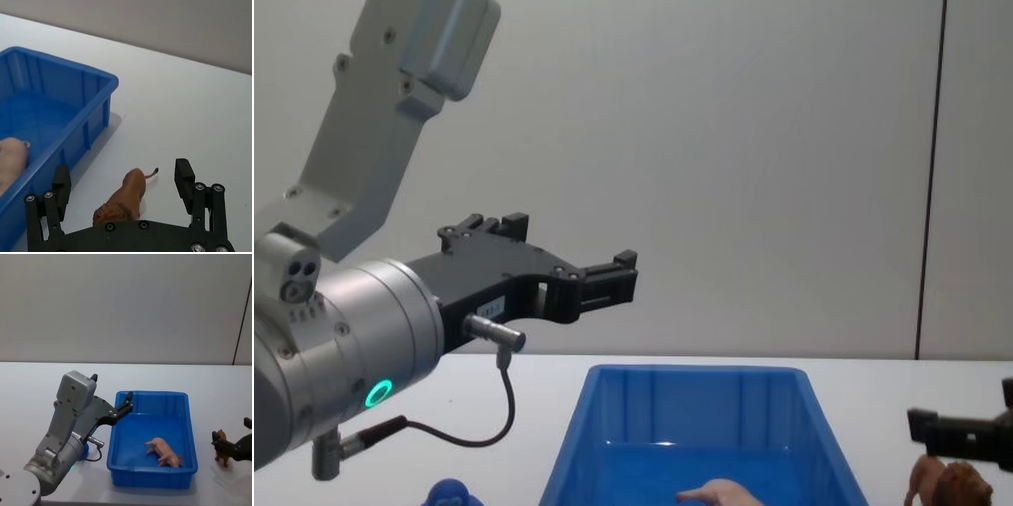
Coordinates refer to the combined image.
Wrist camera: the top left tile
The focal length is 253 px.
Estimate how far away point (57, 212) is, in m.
0.14
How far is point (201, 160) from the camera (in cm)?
31.3
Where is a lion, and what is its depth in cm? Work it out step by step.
Position in the image: (126, 197)
Edge pixels: (115, 191), (140, 211)
Size in the image = sqrt((140 - 115)^2 + (211 - 191)^2) = 32 px
Real size: about 2.6 cm
Distance from the camera = focal length * real size / size in the image = 253 * 2.6 / 32 = 20.6 cm
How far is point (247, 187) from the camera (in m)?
0.28
